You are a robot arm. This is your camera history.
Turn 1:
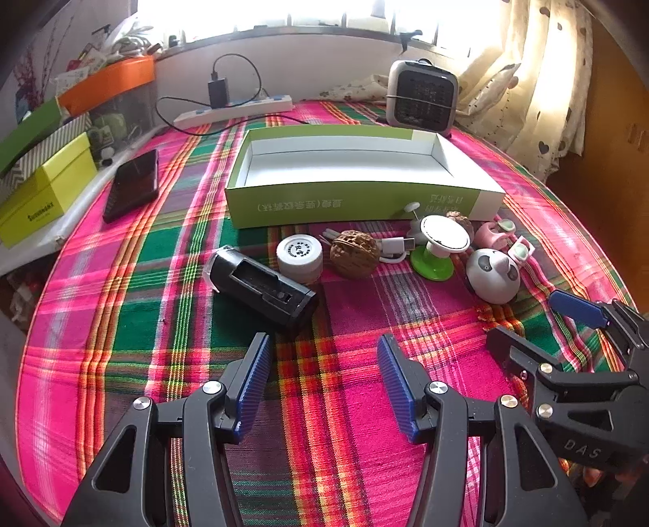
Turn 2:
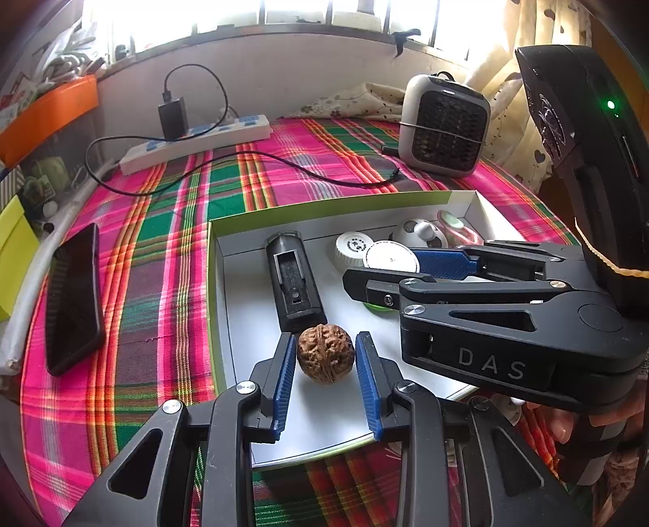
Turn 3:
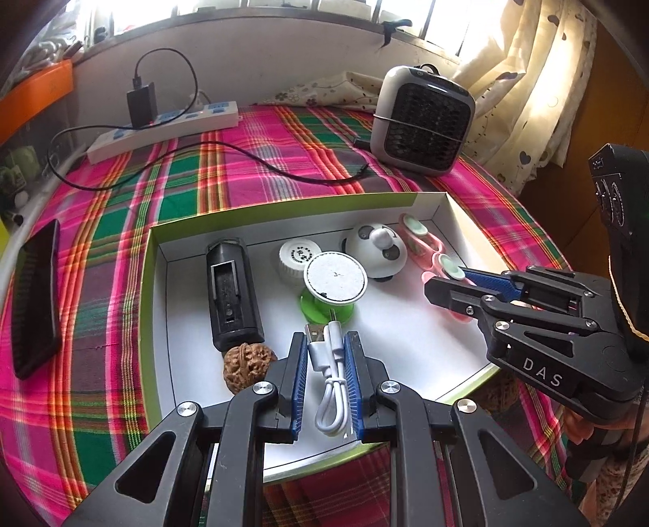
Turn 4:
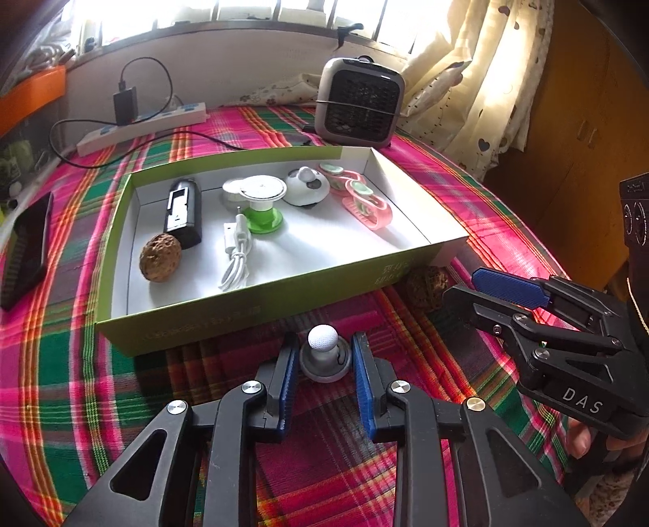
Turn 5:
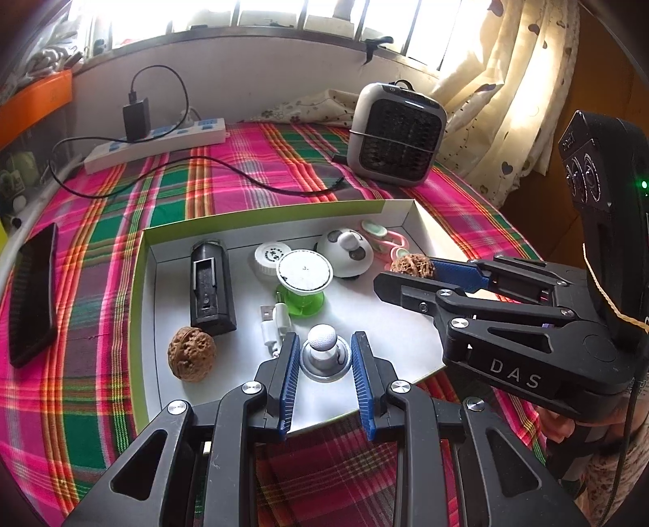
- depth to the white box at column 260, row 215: 17.6 cm.
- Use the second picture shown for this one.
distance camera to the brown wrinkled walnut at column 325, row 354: 10.9 cm.
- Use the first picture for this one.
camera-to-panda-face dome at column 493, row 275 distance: 14.0 cm.
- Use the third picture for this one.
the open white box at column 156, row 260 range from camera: 13.1 cm.
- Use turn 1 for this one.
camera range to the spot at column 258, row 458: 8.8 cm.
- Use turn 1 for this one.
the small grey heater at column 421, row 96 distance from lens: 30.2 cm.
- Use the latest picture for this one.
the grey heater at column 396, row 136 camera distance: 26.2 cm.
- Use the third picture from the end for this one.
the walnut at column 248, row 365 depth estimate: 10.3 cm.
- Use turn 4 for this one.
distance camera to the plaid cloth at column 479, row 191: 34.5 cm.
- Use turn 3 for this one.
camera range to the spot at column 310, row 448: 10.4 cm.
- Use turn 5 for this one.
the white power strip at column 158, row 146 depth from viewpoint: 28.1 cm.
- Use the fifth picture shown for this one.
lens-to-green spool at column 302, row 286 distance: 13.9 cm.
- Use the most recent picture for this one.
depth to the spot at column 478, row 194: 39.5 cm.
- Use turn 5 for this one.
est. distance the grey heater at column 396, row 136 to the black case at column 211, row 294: 26.9 cm.
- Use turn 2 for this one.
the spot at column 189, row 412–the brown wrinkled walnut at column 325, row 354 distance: 6.4 cm.
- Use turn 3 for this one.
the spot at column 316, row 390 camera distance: 12.3 cm.
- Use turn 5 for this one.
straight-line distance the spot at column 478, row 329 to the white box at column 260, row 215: 15.7 cm.
